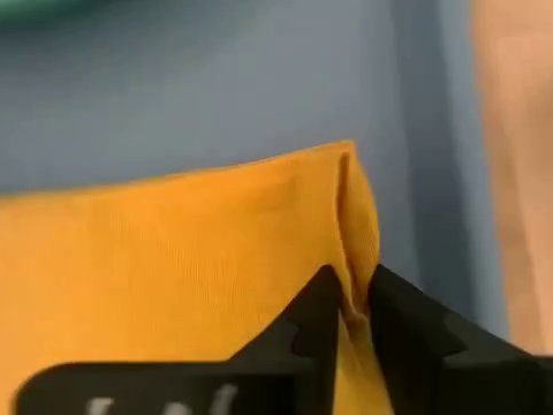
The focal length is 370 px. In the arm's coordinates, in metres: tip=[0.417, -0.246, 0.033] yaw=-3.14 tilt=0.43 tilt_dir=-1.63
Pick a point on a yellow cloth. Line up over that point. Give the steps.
Yellow cloth: at (349, 219)
Spot straight below the gripper: (349, 276)
Error right in the image ≈ 0.001 m
Error up in the image ≈ 0.017 m
Image right, in the arm's axes = (cos(yaw), sin(yaw)) = (cos(-3.14), sin(-3.14)) = (-1.000, -0.002)
Image up, in the arm's axes = (-sin(yaw), cos(yaw)) = (0.002, -1.000)
Move = error right × image right + error up × image up = 0.001 × (-1.000, -0.002) + 0.017 × (0.002, -1.000) = (-0.001, -0.017) m
New position = tip + move = (0.417, -0.246) + (-0.001, -0.017) = (0.416, -0.263) m
Distance to move = √((-0.001)² + (-0.017)²) = 0.017 m
Lined up before moving (within 0.02 m)? 0.017 < 0.02, so yes
